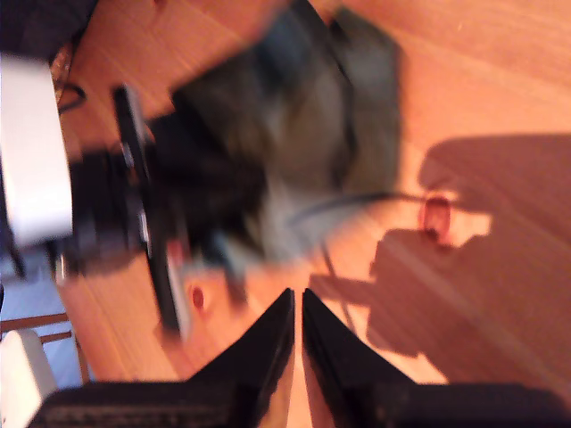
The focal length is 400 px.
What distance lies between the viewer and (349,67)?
264mm

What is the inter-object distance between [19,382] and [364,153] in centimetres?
44.2

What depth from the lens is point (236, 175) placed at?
26.5 cm

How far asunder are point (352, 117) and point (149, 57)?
0.822 ft

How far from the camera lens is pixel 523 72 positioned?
20.6 centimetres

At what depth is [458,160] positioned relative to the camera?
0.217 m

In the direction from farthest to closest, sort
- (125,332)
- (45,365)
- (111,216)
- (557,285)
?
(45,365), (125,332), (111,216), (557,285)

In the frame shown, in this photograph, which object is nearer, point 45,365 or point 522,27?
point 522,27

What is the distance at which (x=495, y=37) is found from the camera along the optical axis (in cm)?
21.6

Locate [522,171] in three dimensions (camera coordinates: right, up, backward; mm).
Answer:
(113, 21, -199)

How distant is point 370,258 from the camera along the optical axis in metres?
0.237

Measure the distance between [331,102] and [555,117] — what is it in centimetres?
12.6

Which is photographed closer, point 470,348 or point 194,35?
point 470,348

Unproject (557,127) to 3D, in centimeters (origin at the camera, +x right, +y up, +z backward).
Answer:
(12.6, 4.1, -19.3)

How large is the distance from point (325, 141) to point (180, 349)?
0.194 meters

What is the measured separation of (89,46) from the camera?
48.1 cm

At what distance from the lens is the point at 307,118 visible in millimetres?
276

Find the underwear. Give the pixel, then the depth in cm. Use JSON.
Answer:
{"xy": [294, 152], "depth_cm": 27.8}
